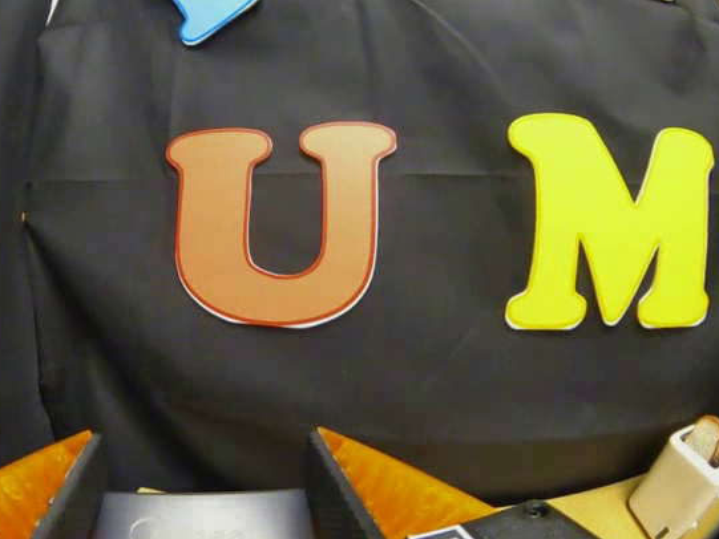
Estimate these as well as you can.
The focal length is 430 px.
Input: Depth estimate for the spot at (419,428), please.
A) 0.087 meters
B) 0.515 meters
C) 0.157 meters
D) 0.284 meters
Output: B
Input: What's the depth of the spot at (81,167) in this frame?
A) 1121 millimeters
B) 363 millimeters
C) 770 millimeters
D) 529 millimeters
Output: D
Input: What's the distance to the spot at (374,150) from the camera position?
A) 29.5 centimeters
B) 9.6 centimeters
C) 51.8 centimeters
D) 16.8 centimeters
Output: C
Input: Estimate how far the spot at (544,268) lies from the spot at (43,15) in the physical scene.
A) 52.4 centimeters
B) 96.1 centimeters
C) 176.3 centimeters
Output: B
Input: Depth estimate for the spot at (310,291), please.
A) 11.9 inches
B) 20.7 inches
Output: B
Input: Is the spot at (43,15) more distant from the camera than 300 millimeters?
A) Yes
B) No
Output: A
